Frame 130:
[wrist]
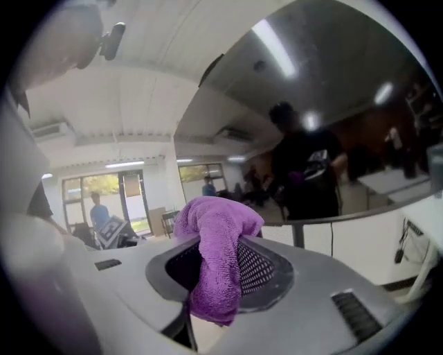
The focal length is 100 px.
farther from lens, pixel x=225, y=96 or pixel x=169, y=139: Pixel x=169, y=139
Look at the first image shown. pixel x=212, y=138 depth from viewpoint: 0.41 m
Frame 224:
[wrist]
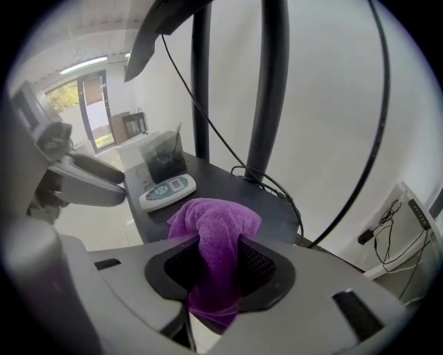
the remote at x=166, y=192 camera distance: 0.18 m
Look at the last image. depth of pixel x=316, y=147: 0.37 m
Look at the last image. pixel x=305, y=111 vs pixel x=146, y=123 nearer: Pixel x=305, y=111
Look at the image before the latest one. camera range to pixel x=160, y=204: 3.50 m
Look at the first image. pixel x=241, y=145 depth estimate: 0.31 m
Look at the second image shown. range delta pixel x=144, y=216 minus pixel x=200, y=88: -0.07 m
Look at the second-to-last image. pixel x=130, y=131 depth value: 1.91 m
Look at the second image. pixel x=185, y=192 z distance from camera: 0.19 m
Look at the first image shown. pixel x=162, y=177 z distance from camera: 3.67 m
